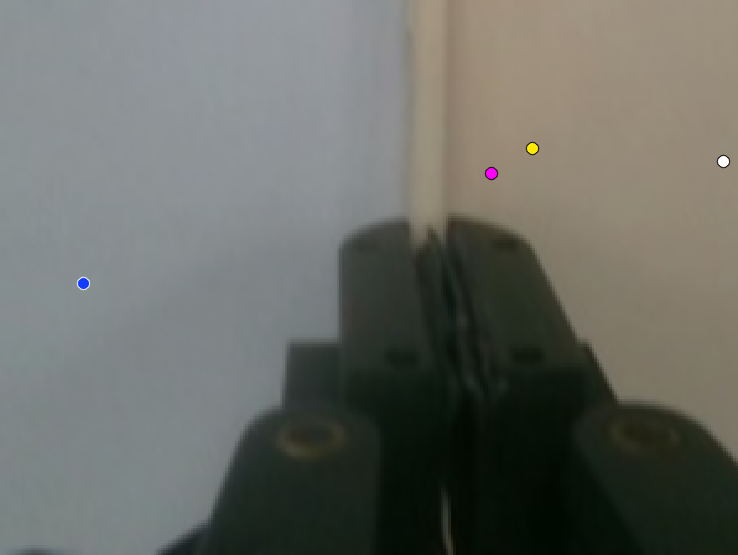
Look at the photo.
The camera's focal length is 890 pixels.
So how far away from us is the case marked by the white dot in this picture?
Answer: 10.2 centimetres
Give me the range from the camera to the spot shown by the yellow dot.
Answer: 10.1 centimetres
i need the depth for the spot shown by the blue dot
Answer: 11.2 centimetres
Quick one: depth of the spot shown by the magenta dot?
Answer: 10.1 centimetres
